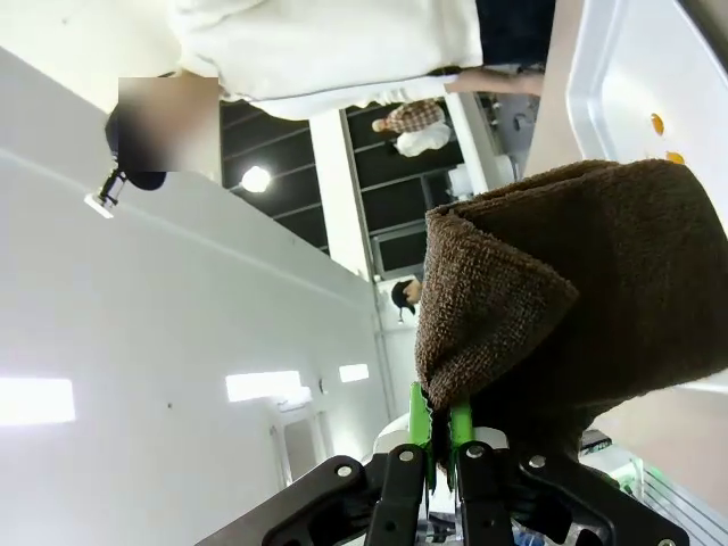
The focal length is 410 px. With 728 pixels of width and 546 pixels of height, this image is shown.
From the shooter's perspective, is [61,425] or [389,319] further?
[389,319]

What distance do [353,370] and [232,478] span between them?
2.613 metres

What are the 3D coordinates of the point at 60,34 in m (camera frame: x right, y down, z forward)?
(-3.508, -2.959, 3.304)

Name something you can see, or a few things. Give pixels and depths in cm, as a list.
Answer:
- folded brown cloth (570, 283): 10.9 cm

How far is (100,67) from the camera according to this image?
3.658 meters

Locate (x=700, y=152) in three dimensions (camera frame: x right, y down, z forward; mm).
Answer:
(265, -103, 231)

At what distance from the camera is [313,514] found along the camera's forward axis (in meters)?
0.086

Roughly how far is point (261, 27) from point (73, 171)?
65.59 inches

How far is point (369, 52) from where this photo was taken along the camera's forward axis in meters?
0.607

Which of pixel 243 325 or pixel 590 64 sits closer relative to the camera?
pixel 590 64

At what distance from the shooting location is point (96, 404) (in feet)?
5.039

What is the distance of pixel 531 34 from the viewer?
563 millimetres

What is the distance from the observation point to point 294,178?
5.944 metres

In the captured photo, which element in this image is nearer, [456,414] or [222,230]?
[456,414]

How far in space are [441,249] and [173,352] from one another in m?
2.322

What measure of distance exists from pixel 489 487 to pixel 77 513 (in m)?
1.863

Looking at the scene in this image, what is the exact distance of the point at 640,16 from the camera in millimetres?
236

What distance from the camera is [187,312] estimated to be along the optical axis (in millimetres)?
2351
